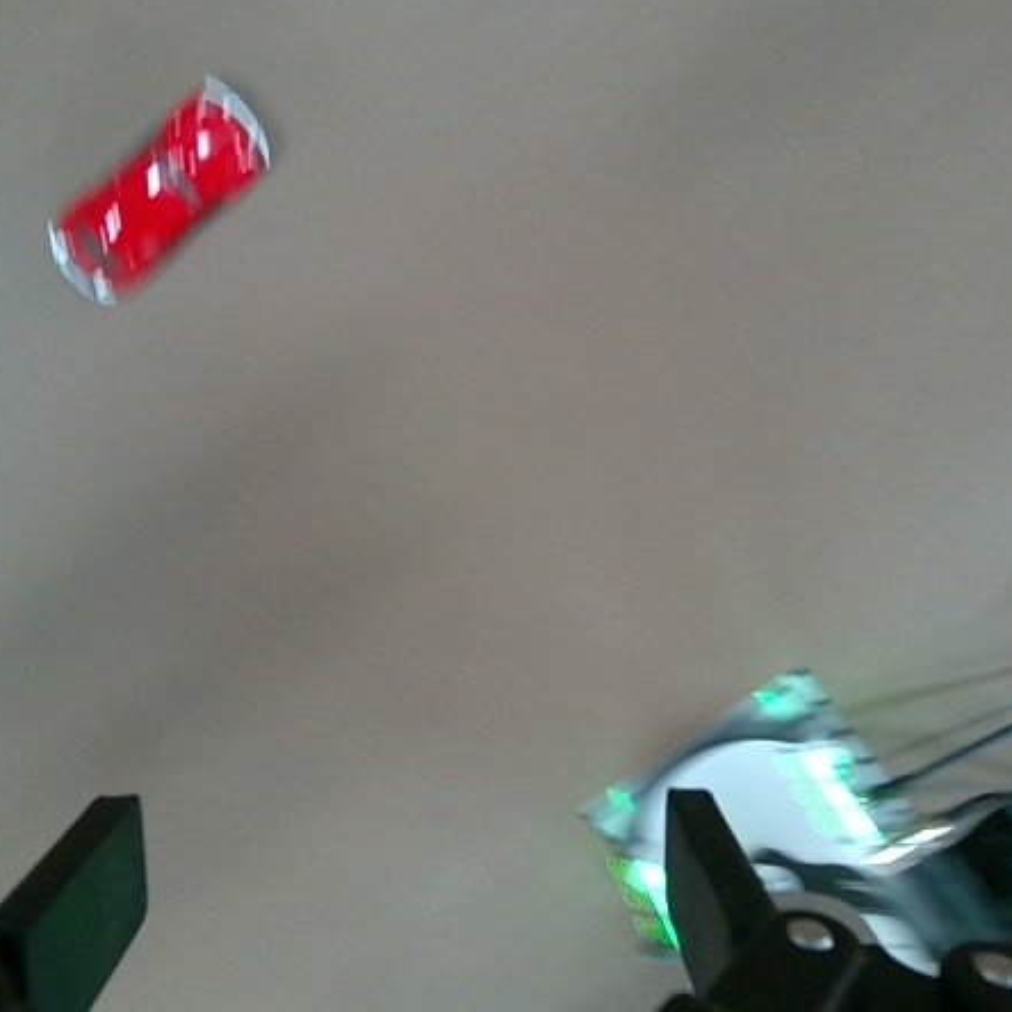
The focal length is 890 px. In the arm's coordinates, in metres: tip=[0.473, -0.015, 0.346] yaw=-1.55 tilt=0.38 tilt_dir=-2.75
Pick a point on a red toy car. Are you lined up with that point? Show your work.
Red toy car: pixel (208, 156)
Where the gripper would land: (349, 319)
Gap right in the image ~ -0.061 m
Gap up in the image ~ 0.088 m
Image right, in the arm's axes = (cos(yaw), sin(yaw)) = (cos(-1.55), sin(-1.55)) = (0.021, -1.000)
Image up, in the arm's axes = (-sin(yaw), cos(yaw)) = (1.000, 0.021)
Move = gap right * image right + gap up * image up = -0.061 * (0.021, -1.000) + 0.088 * (1.000, 0.021) = (0.087, 0.063) m
New position = tip + move = (0.473, -0.015) + (0.087, 0.063) = (0.560, 0.048) m
Distance to move = sqrt(0.087**2 + 0.063**2) = 0.107 m
Lined up (within 0.02 m)? 0.107 >= 0.02, so no
